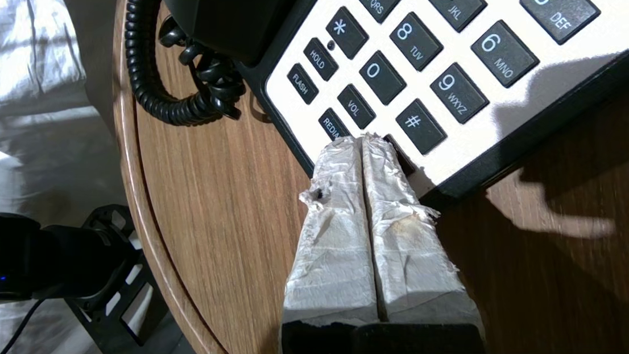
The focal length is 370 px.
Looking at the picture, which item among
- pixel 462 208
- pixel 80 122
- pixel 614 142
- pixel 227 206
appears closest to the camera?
pixel 614 142

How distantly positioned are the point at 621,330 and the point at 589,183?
0.052m

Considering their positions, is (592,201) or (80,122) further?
(80,122)

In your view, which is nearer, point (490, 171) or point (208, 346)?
point (490, 171)

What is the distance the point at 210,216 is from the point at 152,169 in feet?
0.215

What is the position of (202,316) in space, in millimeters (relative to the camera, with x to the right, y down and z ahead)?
(-76, 94, 249)

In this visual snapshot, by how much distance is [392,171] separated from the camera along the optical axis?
0.339ft

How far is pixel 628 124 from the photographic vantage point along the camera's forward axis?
11.2 cm

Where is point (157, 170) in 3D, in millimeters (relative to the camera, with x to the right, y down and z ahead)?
(-111, -4, 261)

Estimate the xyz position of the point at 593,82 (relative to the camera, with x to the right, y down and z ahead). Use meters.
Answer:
(0.065, -0.022, 0.081)

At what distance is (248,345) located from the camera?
22.9cm

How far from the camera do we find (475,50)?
0.096 meters

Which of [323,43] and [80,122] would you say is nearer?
[323,43]

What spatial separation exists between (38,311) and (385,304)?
0.772 m

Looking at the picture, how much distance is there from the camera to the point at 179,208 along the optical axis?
25.2cm

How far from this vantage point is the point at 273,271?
0.210 meters

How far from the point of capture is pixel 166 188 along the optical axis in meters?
0.258

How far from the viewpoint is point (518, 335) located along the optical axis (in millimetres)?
141

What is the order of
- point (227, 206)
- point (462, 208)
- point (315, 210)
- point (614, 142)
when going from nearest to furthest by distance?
point (315, 210) → point (614, 142) → point (462, 208) → point (227, 206)

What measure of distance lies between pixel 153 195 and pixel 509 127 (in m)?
0.243

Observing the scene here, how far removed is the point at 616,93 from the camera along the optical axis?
3.15 inches

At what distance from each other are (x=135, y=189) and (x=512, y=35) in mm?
264

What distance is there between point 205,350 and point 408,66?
0.721 ft
